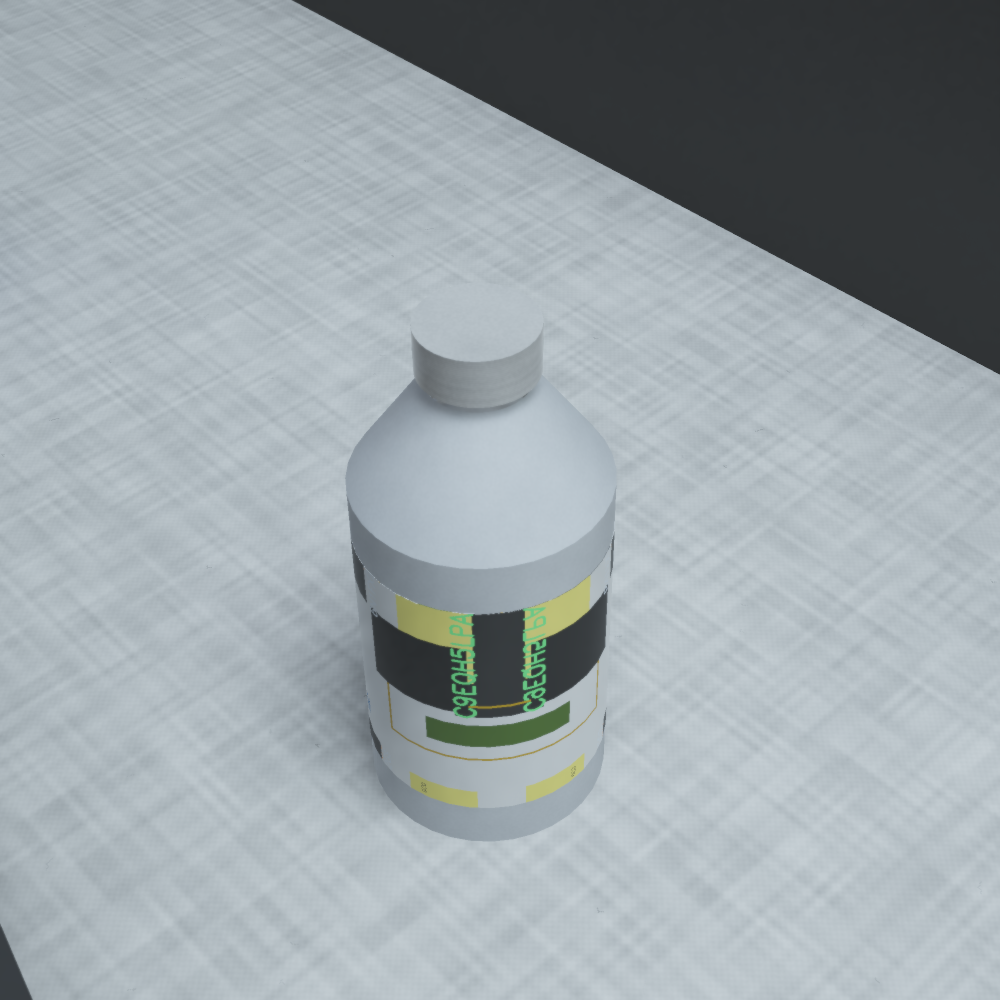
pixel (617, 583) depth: 51.8 cm
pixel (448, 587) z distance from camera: 38.1 cm
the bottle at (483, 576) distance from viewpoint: 37.7 cm
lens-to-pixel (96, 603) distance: 51.5 cm
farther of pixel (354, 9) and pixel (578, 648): pixel (354, 9)
